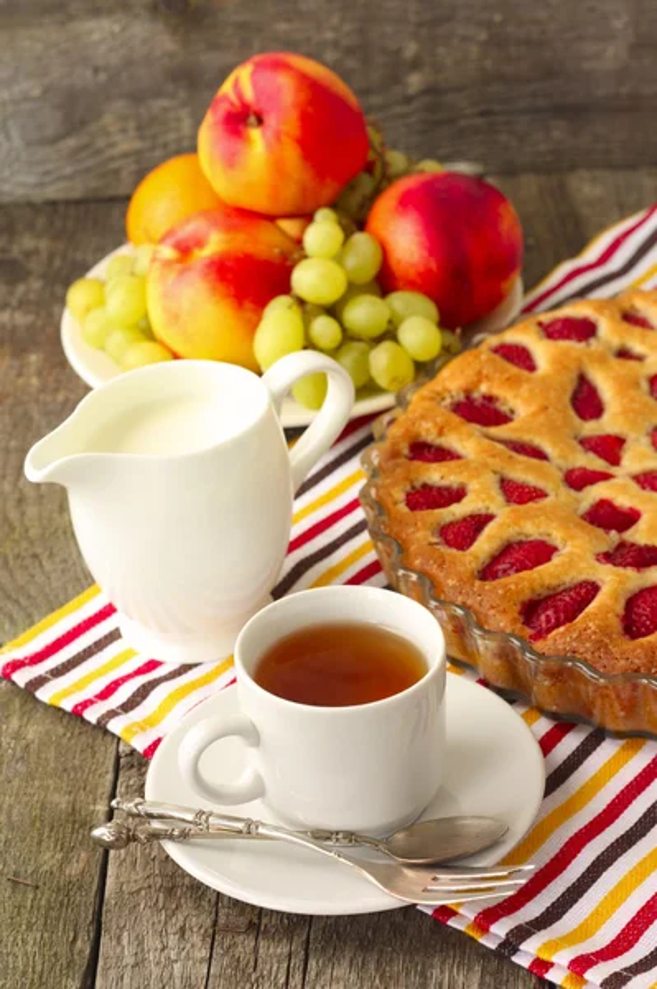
Operator: Can the hand, opened 18 cm, get around the white teacup seen at column 331, row 739? Reply YES or NO.
Robot: YES
Operator: Looking at the picture, what's the actual width of the fruit pile seen at column 302, row 241?
Robot: I'd put it at 20.7 cm.
Operator: Now find how far the fruit pile seen at column 302, row 241 is from the grape bunch seen at column 349, row 315.
Robot: They're about 5.1 cm apart.
Operator: Which is the far one, the white milk jug seen at column 186, row 493 or the fruit pile seen at column 302, row 241?
Robot: The farther one is the fruit pile.
Operator: Width across the grape bunch seen at column 349, row 315, please.
Robot: The grape bunch seen at column 349, row 315: about 7.5 cm.
Operator: Estimate depth: the grape bunch seen at column 349, row 315.
Robot: It's roughly 90.0 cm from the lens.
Operator: In the real world, how long is the silver teaspoon seen at column 392, row 846?
Robot: I'd guess 12.7 cm.
